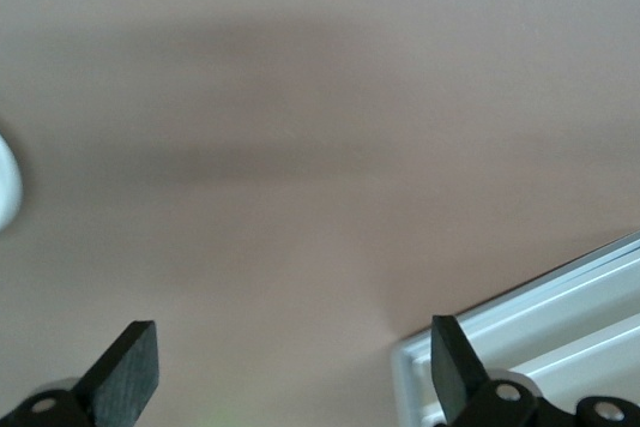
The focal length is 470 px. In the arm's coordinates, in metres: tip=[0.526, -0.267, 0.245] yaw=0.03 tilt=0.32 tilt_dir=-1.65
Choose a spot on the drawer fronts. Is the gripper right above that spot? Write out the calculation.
Drawer fronts: pixel (573, 352)
Going straight down, the gripper lands at: (323, 108)
Gap right in the picture ≈ 0.205 m
Gap up in the picture ≈ -0.181 m
Picture right, in the arm's axes = (cos(yaw), sin(yaw)) = (cos(0.03), sin(0.03)) = (1.000, 0.030)
Picture up, in the arm's axes = (-sin(yaw), cos(yaw)) = (-0.030, 1.000)
Move = gap right × picture right + gap up × picture up = 0.205 × (1.000, 0.030) + (-0.181) × (-0.030, 1.000) = (0.210, -0.175) m
New position = tip + move = (0.526, -0.267) + (0.210, -0.175) = (0.736, -0.442) m
Length of the move = √(0.210² + (-0.175)²) = 0.273 m
Lined up (within 0.02 m)? 0.273 ≥ 0.02, so no
